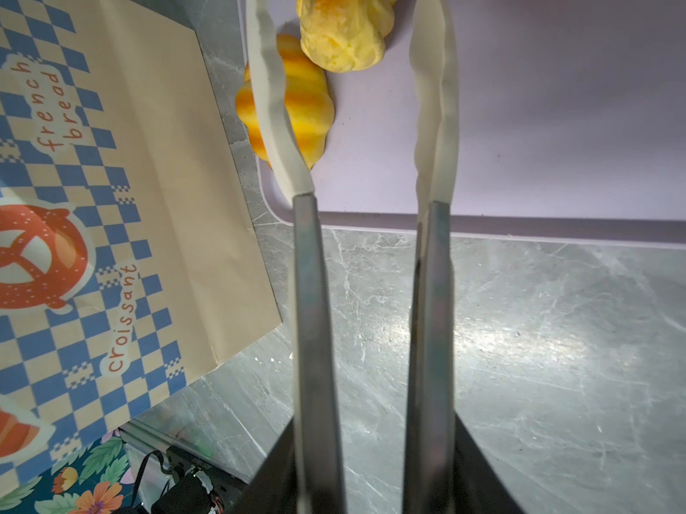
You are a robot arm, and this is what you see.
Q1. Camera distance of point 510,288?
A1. I'd estimate 18 centimeters.

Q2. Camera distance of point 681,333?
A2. I'd estimate 14 centimeters.

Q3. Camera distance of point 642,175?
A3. I'd estimate 13 centimeters.

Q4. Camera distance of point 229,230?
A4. I'd estimate 28 centimeters.

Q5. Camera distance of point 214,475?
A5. I'd estimate 46 centimeters.

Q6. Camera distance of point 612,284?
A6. I'd estimate 15 centimeters.

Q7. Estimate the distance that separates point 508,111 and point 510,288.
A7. It's about 10 centimeters.

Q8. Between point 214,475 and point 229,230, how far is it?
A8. Approximately 39 centimeters.

